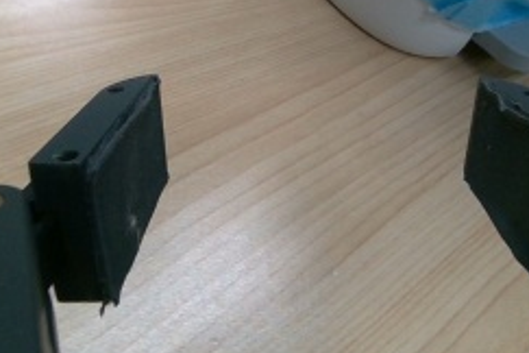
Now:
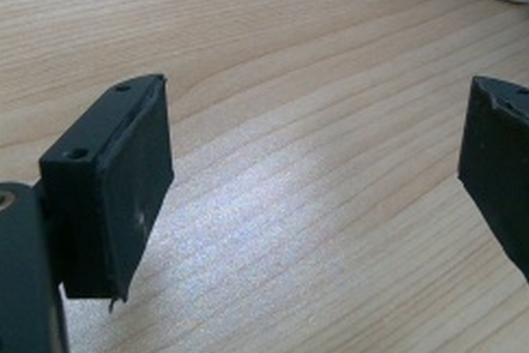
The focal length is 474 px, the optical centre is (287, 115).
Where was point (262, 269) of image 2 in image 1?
[202, 342]
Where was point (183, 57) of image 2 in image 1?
hidden
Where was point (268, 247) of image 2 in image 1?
[208, 321]
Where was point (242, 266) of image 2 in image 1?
[185, 342]
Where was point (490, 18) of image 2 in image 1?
[412, 76]
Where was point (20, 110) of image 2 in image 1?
out of view
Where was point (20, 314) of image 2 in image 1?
on the gripper
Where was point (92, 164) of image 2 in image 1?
on the gripper
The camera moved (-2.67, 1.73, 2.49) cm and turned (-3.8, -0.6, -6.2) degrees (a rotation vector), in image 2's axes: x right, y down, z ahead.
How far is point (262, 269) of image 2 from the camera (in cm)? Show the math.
In image 1: (202, 342)
Lens distortion: small
With the camera's turn undone = (202, 342) rotated by (3.8, 0.6, 6.2) degrees = (188, 294)
Shift in x = 188 - 262 = -74 px
Pixels from centre = 188 - 287 = -99 px
Depth = (focal length * move right - pixels from centre * move ahead) / shift = (474 * (-2.67) - (-99) * 2.49) / (-74) = (-1265.58 - (-246.51)) / (-74) = -1019.07 / (-74) = 13.8 cm
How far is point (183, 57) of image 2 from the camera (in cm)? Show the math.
In image 1: hidden, so can't triangulate
Estimated depth ≈ 17.3 cm
